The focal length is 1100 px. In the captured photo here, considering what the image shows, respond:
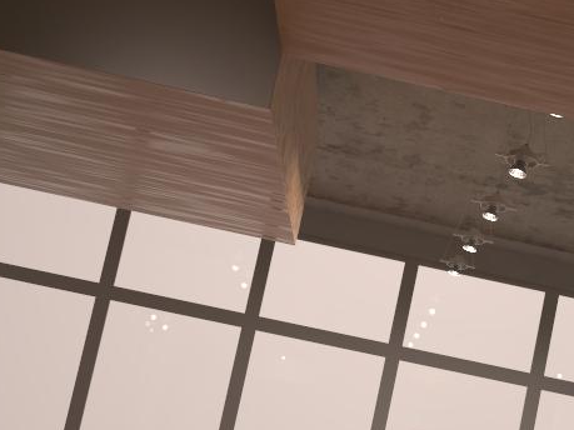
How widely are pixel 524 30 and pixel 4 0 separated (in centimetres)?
160

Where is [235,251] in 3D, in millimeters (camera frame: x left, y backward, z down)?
(353, -7832, 263)

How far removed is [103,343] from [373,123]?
2849 mm

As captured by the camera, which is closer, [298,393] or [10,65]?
[10,65]

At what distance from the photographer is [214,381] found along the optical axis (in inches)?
301

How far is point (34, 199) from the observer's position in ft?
26.1

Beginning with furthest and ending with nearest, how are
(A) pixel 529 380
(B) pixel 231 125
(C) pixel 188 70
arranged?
(A) pixel 529 380 → (B) pixel 231 125 → (C) pixel 188 70

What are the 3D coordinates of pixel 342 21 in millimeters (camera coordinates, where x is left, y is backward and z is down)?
(-155, -3097, -524)

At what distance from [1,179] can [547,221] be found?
11.1 ft

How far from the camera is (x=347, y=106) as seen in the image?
575 cm

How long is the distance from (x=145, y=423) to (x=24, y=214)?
5.50ft

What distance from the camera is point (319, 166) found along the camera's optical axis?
7.04 metres

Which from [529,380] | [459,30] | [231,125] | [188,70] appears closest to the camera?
[459,30]

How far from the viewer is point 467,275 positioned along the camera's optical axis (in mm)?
7725

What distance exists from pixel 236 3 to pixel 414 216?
442 cm

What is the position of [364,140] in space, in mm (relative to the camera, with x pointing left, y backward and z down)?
(-438, -6256, -413)

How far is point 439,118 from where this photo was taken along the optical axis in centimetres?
557

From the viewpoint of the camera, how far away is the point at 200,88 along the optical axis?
3.45 metres

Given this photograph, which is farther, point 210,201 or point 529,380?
point 529,380

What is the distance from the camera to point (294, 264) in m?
7.79

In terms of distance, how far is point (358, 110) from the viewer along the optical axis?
577 centimetres

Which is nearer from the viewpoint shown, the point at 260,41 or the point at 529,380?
the point at 260,41

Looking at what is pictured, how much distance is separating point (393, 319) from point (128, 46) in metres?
4.53
